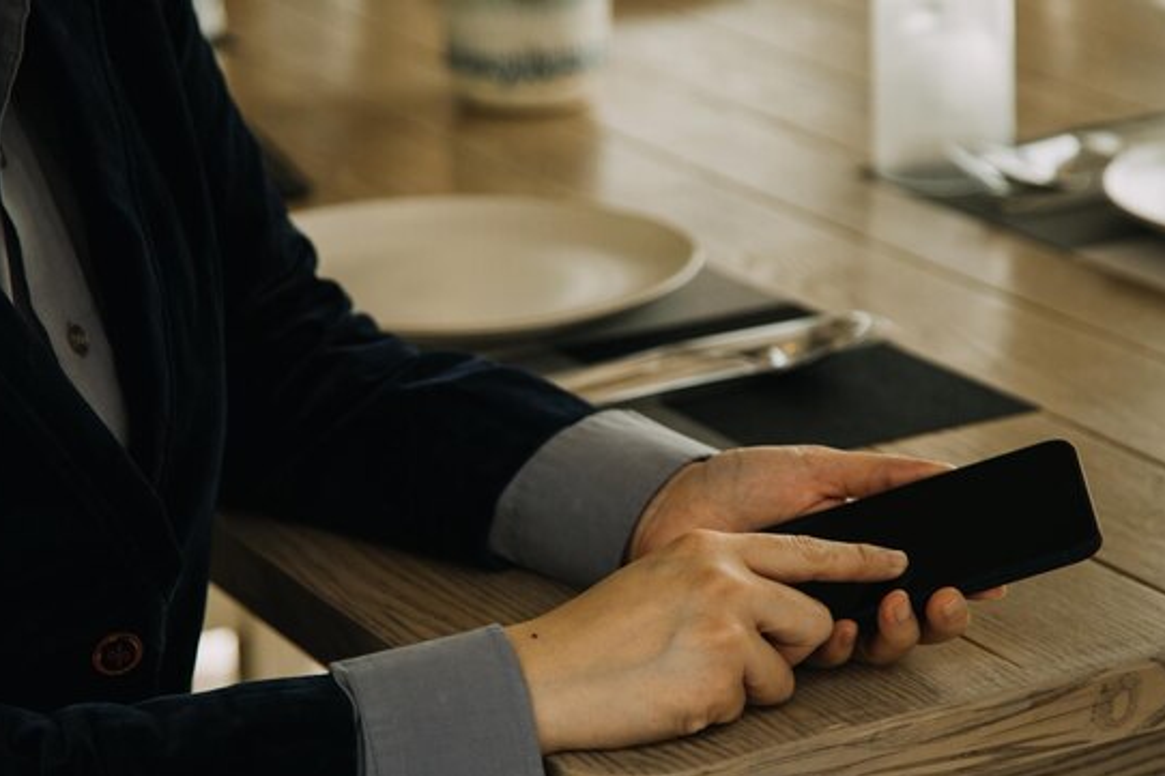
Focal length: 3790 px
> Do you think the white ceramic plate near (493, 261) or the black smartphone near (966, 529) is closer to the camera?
black smartphone
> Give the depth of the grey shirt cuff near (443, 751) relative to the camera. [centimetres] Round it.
165
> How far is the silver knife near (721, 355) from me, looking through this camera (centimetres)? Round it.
210
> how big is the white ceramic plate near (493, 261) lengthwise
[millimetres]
230
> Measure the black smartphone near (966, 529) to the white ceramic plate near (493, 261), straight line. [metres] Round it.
0.66
